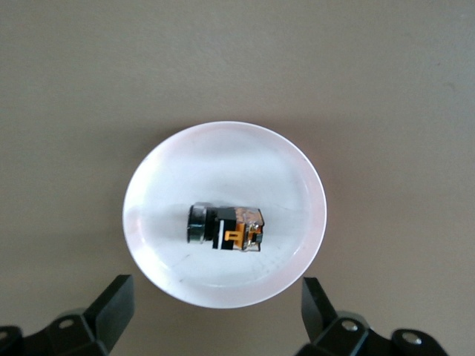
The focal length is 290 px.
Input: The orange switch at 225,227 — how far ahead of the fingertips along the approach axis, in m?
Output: Approximately 0.08 m.
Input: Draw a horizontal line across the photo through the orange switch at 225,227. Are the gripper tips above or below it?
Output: Below.
